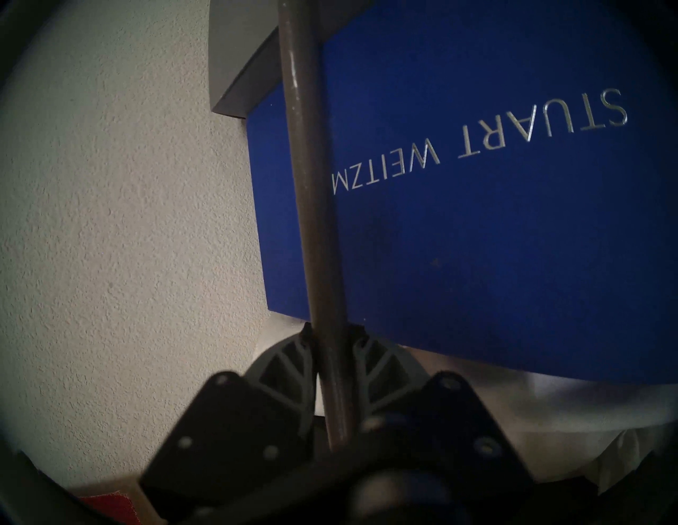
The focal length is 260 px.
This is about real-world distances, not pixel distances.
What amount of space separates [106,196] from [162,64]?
131 millimetres

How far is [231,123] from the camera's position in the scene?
0.795 ft

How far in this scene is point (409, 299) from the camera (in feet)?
0.38

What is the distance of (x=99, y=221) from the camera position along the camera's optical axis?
0.550 ft

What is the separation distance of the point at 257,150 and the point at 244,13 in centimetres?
9.7

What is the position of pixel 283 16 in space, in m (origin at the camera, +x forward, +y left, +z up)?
(0.099, 0.025, 0.112)

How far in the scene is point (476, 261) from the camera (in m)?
0.09

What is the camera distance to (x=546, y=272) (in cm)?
7.6

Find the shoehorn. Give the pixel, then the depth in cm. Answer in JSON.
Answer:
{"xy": [308, 184], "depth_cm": 10.9}

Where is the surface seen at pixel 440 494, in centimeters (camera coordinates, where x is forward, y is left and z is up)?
(4.1, -2.0, -4.5)

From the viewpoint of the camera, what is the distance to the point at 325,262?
11.2 cm

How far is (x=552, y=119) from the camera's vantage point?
67 millimetres

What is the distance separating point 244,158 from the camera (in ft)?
0.84

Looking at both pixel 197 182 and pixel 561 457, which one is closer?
pixel 561 457

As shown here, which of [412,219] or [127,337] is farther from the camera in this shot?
[127,337]

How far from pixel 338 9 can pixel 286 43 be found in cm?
3.7

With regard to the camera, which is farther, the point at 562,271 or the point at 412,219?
the point at 412,219

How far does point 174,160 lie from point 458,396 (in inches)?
10.15
